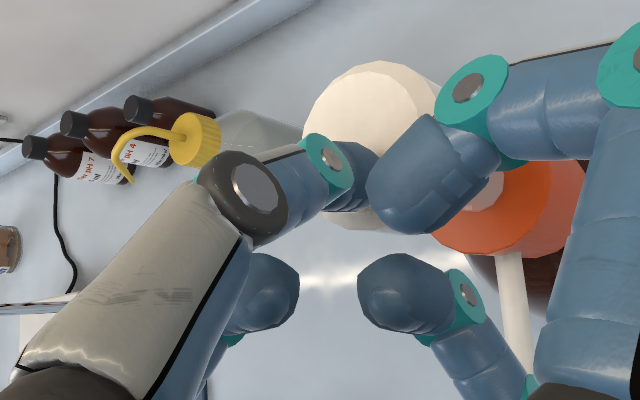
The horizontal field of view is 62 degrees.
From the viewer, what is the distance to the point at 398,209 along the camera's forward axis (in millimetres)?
85

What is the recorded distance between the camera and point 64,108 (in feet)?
2.65

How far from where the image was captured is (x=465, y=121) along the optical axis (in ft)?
0.26

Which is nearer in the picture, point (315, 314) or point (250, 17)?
point (315, 314)

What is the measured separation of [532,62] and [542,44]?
384 mm

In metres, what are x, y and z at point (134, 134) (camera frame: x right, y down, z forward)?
(-0.136, -0.048, 0.392)

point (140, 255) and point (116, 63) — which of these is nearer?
point (140, 255)

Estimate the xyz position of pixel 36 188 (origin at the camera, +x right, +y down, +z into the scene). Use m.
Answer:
(-0.504, -0.020, 0.949)

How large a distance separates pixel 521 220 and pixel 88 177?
65.7 centimetres

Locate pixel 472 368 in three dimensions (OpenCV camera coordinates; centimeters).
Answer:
(3.2, 3.6, 11.3)

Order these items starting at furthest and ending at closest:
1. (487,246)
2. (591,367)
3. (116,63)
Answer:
(116,63)
(487,246)
(591,367)

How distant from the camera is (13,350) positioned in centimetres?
93.7

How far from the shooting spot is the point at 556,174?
0.18 meters

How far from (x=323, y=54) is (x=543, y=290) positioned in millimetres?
384

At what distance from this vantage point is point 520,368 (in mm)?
116

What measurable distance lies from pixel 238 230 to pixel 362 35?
1.597 feet

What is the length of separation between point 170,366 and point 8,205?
1.12m

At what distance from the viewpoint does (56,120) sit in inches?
32.17

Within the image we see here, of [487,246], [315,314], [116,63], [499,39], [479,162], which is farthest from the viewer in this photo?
[116,63]

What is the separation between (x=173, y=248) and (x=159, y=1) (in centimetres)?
57.0

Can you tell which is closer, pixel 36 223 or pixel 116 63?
pixel 116 63

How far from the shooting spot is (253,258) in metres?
0.11

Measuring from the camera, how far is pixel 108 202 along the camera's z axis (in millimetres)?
792
